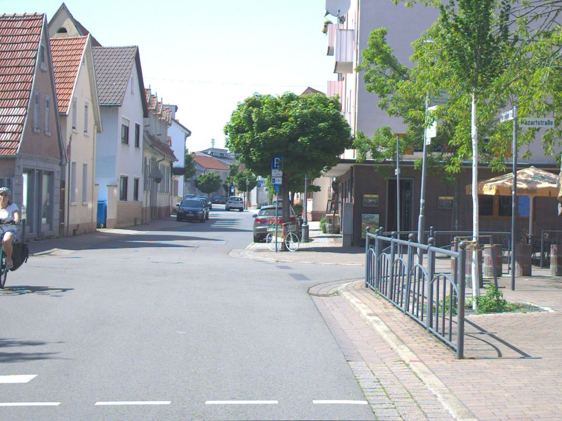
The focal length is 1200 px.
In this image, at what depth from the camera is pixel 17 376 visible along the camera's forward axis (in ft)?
33.3

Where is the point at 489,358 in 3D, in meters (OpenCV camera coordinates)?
(1.90, 1.34, 10.98)

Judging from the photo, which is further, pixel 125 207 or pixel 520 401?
pixel 125 207

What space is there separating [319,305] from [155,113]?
1944 inches

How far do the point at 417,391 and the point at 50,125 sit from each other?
32.5 metres

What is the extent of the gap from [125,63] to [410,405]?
2097 inches

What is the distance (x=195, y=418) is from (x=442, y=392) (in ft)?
6.88

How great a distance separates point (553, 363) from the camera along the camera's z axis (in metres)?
10.4

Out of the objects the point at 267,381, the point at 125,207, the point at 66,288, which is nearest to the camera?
the point at 267,381

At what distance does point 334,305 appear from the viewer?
18072mm

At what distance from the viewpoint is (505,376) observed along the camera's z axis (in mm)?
9742

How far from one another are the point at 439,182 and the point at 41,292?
2255cm

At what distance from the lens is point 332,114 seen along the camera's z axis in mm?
37329

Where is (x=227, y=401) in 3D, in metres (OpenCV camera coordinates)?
(-0.39, 1.37, 8.67)

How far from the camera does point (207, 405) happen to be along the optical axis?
8.56 meters

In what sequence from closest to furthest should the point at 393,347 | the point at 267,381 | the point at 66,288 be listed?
the point at 267,381
the point at 393,347
the point at 66,288

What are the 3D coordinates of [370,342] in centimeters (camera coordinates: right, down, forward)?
(95, 139, 1272)

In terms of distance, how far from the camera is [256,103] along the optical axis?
126 feet

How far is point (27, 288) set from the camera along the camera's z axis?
67.9 ft

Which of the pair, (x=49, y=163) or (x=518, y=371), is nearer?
(x=518, y=371)

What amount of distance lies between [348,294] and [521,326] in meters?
7.08

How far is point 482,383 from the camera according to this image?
9345mm

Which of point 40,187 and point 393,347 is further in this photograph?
point 40,187
